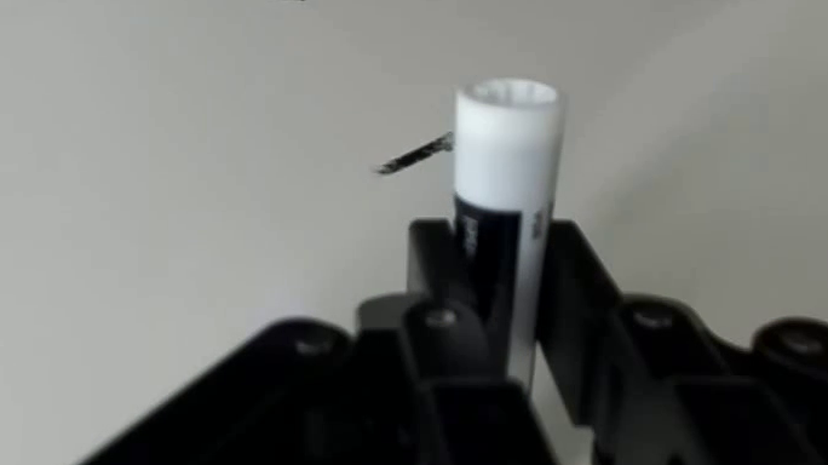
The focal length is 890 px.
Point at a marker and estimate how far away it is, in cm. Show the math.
Position in the image: (509, 131)
Opposite edges: (453, 226), (546, 235)
Size in the image = sqrt((546 - 453)**2 + (235 - 226)**2) = 93 px
Physical size ~ 1.6 cm
Distance from the camera = focal length * physical size / size in the image = 890 * 1.6 / 93 = 15.3 cm
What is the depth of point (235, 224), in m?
0.254
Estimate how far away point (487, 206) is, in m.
0.149
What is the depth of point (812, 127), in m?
0.320
